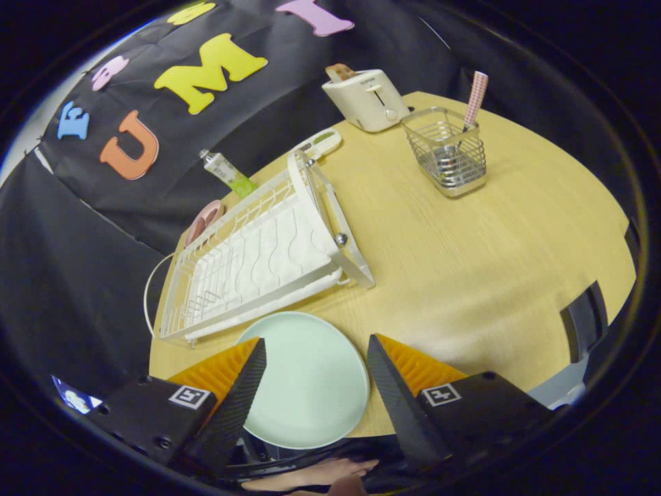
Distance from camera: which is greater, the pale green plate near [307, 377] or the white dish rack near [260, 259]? It's the white dish rack.
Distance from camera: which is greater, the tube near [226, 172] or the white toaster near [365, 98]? It's the tube.
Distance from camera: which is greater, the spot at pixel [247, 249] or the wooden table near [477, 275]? It's the spot at pixel [247, 249].
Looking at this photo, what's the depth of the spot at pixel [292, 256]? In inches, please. Estimated at 13.0 inches.
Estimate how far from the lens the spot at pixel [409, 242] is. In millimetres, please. Depth: 242 millimetres.
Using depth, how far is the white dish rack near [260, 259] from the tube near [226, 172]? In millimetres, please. Close to 323 millimetres.
